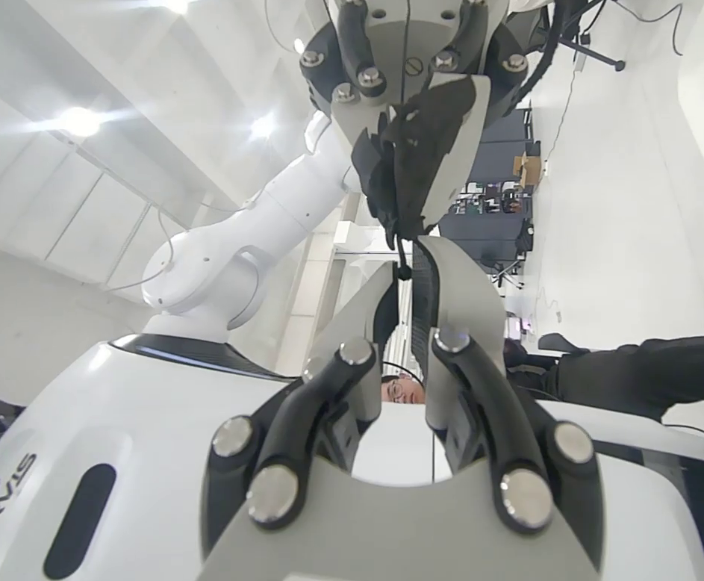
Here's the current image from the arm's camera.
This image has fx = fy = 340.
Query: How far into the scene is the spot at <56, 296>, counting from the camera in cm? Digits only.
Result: 406
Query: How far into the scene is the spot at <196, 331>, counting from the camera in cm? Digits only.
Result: 45
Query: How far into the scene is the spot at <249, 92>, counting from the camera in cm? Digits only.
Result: 442
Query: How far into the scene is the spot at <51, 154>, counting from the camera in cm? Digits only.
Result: 364
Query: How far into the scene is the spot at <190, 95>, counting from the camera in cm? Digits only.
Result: 393
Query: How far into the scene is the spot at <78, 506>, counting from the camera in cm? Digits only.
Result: 31
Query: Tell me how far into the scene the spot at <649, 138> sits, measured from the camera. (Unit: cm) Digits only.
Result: 144
